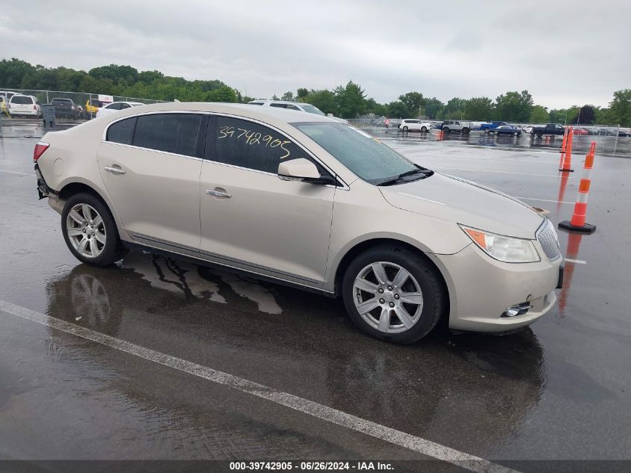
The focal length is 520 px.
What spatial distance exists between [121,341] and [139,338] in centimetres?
13

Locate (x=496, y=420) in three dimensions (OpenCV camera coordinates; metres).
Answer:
(1.09, 1.11, 3.13)

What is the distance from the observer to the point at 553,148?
102 feet

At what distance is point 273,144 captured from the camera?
4.45 metres

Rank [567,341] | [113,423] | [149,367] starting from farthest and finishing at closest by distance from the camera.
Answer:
1. [567,341]
2. [149,367]
3. [113,423]

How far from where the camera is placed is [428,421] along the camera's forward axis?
10.2 ft

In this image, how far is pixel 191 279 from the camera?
533cm

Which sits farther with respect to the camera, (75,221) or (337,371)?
(75,221)

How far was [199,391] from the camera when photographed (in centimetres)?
329

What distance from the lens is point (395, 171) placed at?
471 centimetres

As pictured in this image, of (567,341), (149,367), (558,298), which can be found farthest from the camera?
(558,298)

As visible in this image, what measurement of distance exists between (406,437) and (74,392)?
6.66 feet

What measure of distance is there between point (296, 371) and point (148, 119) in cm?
299

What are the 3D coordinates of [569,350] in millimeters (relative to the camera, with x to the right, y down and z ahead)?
(1981, 887, 4056)

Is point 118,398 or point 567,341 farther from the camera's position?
point 567,341

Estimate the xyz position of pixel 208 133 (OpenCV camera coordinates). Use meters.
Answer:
(-0.97, -0.94, 4.73)

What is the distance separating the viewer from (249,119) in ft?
15.1

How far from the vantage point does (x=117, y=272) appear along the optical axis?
5.43 metres

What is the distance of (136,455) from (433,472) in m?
1.53

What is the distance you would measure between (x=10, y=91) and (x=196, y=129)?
44.2 meters

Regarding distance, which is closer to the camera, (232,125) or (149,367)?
(149,367)

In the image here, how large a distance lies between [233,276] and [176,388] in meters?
2.20

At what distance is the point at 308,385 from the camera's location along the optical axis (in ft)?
11.2
